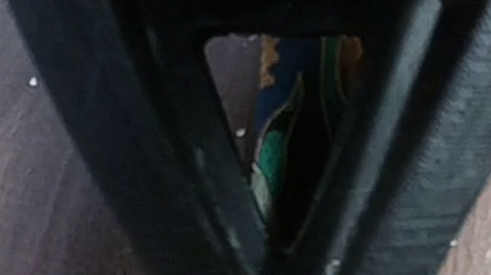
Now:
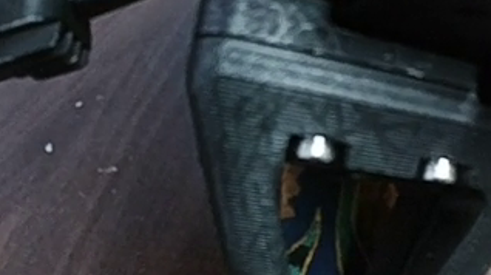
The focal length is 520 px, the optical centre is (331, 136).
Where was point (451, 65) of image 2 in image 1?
moved
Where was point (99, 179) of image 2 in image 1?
hidden
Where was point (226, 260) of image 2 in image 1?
moved
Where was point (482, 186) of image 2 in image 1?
moved
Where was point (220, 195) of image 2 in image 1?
moved
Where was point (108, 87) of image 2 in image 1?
hidden
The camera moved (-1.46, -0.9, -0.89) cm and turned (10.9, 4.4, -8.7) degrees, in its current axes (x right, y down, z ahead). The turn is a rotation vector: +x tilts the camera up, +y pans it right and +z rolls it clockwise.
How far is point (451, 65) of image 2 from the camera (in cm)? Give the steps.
Same point in image 1: it moved, so can't triangulate
Depth by eye ~ 7.9 cm
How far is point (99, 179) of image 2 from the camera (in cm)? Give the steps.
Same point in image 1: hidden, so can't triangulate
Depth by eye ~ 14.9 cm
